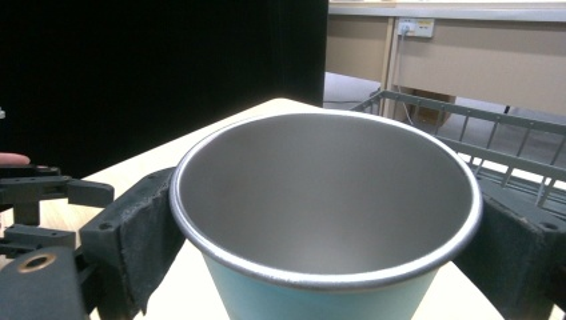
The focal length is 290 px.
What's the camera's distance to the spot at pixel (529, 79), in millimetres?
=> 1203 millimetres
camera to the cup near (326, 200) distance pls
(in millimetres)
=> 127 millimetres
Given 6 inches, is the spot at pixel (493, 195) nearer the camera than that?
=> yes
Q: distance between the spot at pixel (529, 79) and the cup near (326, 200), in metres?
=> 1.519 metres
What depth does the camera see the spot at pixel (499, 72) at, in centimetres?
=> 125.5 centimetres
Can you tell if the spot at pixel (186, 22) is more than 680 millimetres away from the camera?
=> yes
